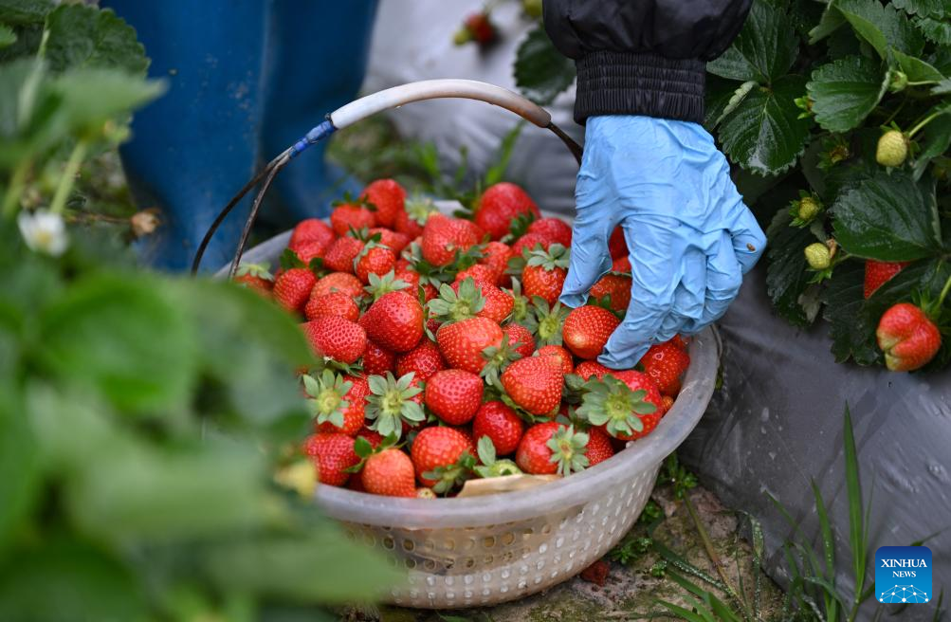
**Looking at the strawberry @ x=552, y=449, how wide is it? Roughly is fine.**
The real width of the strawberry @ x=552, y=449 is roughly 35 mm.

**Give me the direct distance from the strawberry @ x=552, y=449 to the blue rubber glove @ x=660, y=228. Roughly is fine.**
The straight-line distance between the strawberry @ x=552, y=449 and the blue rubber glove @ x=660, y=228 is 169 mm.

